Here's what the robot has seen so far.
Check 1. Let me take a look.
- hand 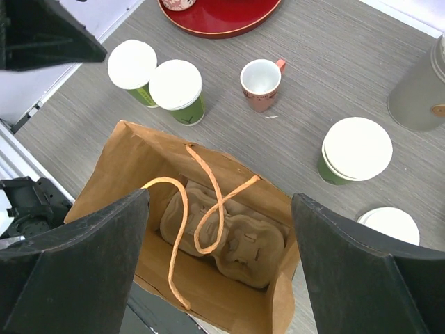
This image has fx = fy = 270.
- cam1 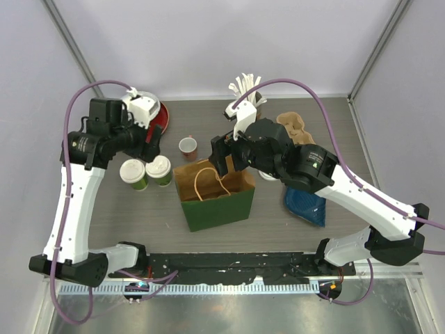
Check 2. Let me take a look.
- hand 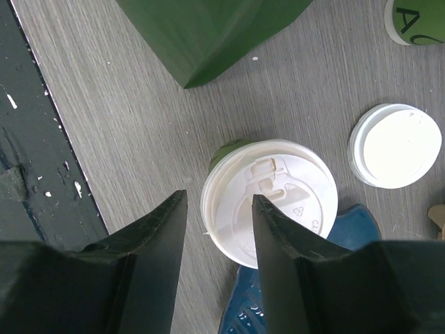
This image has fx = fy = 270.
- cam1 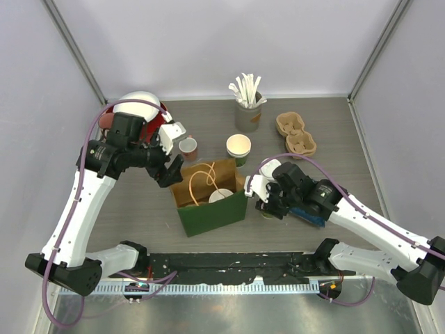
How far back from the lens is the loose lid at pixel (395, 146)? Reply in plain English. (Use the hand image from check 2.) It's about 28 centimetres away.
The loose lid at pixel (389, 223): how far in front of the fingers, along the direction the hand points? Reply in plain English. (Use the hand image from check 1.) About 13 centimetres, forward only.
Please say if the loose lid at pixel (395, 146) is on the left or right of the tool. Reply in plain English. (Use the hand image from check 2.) Easy: right.
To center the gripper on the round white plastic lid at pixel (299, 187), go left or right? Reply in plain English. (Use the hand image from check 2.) The round white plastic lid at pixel (299, 187)? right.
